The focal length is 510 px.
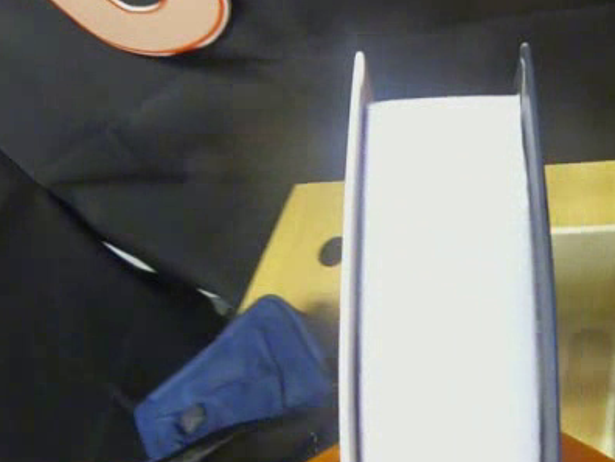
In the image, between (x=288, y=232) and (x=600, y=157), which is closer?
(x=600, y=157)

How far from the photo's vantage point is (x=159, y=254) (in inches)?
36.41

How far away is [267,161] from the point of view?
752 mm

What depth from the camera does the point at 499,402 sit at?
80 millimetres

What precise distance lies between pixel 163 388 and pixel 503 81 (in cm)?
56.3

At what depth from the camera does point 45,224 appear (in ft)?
2.61

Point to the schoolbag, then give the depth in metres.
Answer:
[230,375], 0.548 metres

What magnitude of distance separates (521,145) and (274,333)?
1.584 feet

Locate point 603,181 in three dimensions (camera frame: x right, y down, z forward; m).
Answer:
(0.373, -0.071, 0.547)

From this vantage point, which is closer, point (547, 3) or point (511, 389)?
point (511, 389)

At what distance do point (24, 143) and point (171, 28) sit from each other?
39.7 centimetres

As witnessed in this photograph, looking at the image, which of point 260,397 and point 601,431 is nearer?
point 601,431

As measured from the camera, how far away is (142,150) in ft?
2.43

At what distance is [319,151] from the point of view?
0.70 meters

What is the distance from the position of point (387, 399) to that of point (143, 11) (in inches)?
20.65

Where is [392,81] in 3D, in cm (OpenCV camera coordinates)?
(8.5, -18.0, 50.2)

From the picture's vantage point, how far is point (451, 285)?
0.09 metres

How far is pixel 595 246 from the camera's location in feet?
1.15
